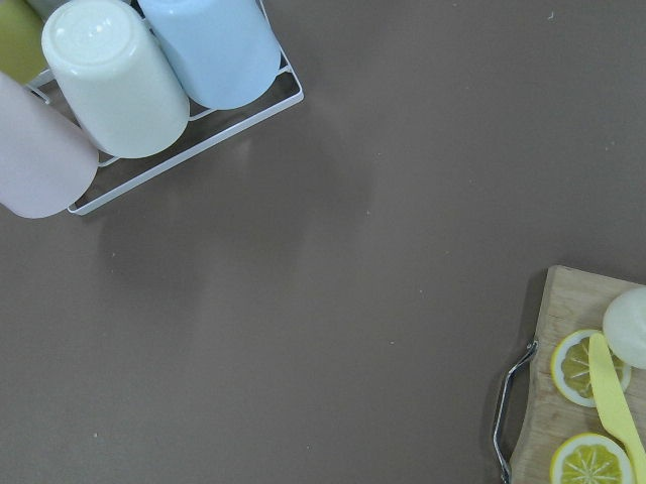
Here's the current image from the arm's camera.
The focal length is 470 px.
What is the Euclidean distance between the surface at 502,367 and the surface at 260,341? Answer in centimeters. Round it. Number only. 20
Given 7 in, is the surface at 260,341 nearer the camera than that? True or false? false
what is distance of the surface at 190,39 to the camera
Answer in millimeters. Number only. 273
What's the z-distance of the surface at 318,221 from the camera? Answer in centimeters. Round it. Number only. 40
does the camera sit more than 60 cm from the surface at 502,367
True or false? false
